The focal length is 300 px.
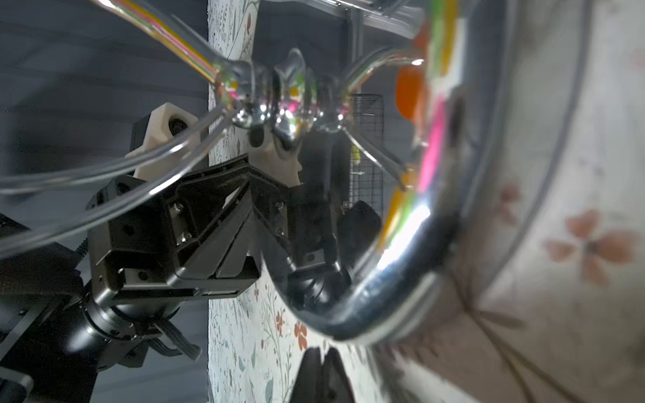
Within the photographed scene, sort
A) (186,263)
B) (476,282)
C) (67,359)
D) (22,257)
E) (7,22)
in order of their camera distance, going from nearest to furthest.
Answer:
(476,282) < (186,263) < (22,257) < (67,359) < (7,22)

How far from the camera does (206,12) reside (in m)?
0.57

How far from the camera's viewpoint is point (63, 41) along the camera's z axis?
481 mm

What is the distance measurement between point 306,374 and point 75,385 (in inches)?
8.85

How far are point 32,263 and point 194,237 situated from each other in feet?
0.36

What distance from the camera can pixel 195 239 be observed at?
172 millimetres

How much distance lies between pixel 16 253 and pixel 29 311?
0.04 m

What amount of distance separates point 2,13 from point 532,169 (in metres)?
0.71

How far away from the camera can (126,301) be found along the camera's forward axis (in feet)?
0.54

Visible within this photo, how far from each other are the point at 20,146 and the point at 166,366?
440 millimetres

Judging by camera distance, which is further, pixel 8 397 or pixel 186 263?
pixel 8 397

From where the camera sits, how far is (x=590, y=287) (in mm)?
46

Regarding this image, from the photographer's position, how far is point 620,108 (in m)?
0.04

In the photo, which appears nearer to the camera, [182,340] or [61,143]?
[182,340]

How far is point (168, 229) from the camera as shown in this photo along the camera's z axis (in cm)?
17.9

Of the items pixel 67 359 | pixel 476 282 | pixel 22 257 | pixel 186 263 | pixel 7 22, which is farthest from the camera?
pixel 7 22

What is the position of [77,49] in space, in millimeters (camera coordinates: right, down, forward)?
(-408, -237, 490)

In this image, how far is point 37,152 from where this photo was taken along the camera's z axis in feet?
1.55

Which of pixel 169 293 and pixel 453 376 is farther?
pixel 169 293

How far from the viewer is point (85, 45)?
0.49 m

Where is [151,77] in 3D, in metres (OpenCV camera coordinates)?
(-0.312, -0.213, 0.540)

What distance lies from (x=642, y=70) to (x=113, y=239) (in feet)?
0.66

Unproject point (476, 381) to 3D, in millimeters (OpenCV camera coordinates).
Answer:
(33, 36, 64)
